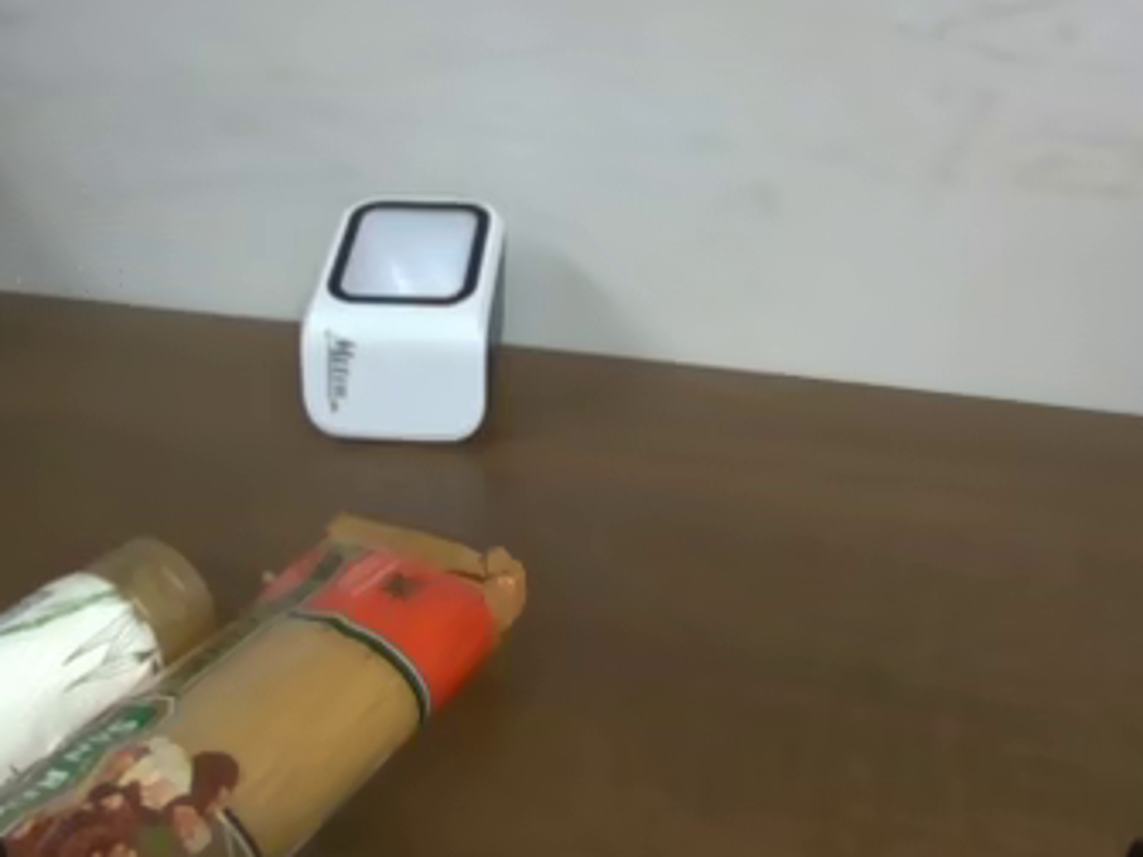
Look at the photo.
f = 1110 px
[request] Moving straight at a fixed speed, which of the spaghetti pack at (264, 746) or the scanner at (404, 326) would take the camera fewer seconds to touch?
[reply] The spaghetti pack.
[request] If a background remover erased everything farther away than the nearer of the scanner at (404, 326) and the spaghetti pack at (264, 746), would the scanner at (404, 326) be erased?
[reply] Yes.
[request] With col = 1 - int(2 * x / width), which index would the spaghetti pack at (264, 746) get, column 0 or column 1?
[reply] Column 1.
